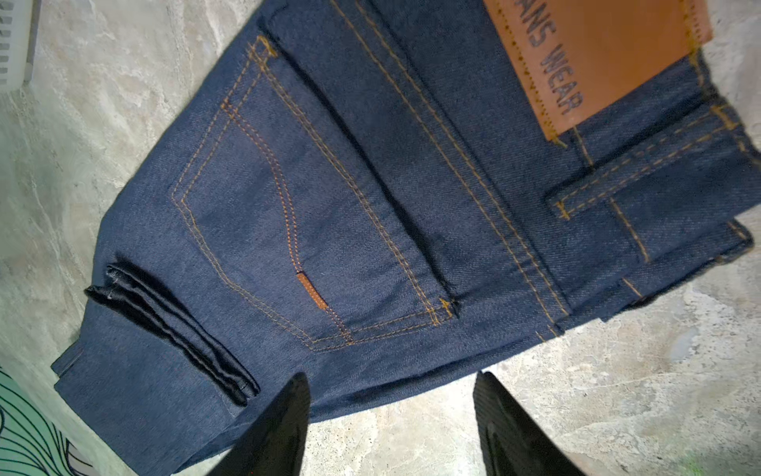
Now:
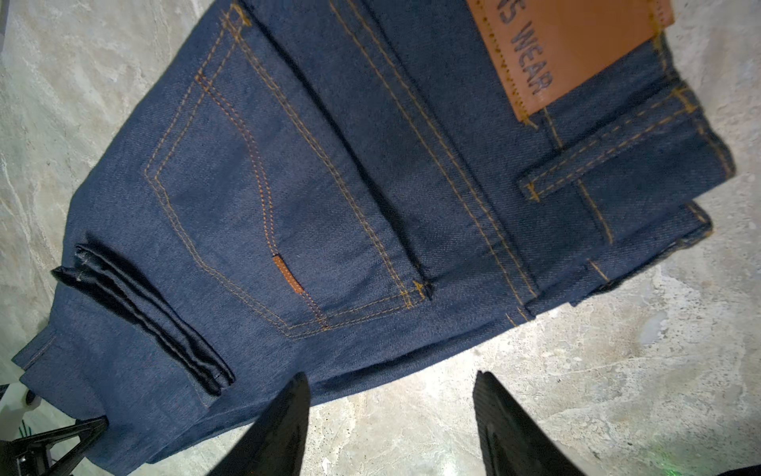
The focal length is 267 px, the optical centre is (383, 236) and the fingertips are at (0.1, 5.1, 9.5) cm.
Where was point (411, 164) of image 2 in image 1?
[437, 185]
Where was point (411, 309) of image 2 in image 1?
[438, 326]
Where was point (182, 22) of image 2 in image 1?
[203, 48]
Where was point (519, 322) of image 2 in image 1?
[547, 338]
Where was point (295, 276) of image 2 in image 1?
[319, 292]
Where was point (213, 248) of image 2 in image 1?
[238, 266]
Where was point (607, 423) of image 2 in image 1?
[635, 437]
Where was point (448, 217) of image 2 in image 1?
[474, 235]
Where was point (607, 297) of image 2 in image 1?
[636, 313]
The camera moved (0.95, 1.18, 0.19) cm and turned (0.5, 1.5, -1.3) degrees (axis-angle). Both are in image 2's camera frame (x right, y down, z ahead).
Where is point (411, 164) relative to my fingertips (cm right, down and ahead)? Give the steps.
Match in image 1: (437, 185)
Lens distortion: small
Corrected for the turn = (437, 185) rotated by (-0.5, -1.5, 1.3) degrees = (431, 189)
Disparity in y = 189 - 164 = 25 px
Pixels from centre = 189 - 236 = -47 px
Depth = (focal length * move down - pixels from centre * move ahead) / disparity = (267 * 1.18 - (-47) * 0.19) / 25 = (315.06 - (-8.93)) / 25 = 323.99 / 25 = 13.0 cm
Right of the camera ~ 1.3 cm
Down from the camera ~ -3.3 cm
From the fingertips = (right, down, depth) - fingertips = (1.3, -3.3, 13.0) - (0.1, 5.1, 9.5) = (1.2, -8.4, 3.5) cm
Between the fingers? no
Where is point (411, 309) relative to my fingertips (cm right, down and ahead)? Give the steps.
Match in image 1: (438, 326)
Lens distortion: small, but non-square pixels can throw off triangulation
Depth ~ 15.5 cm
Right of the camera ~ 1.6 cm
Down from the camera ~ 4.0 cm
From the fingertips = (right, down, depth) - fingertips = (1.6, 4.0, 15.5) - (0.1, 5.1, 9.5) = (1.5, -1.1, 6.0) cm
Between the fingers? no
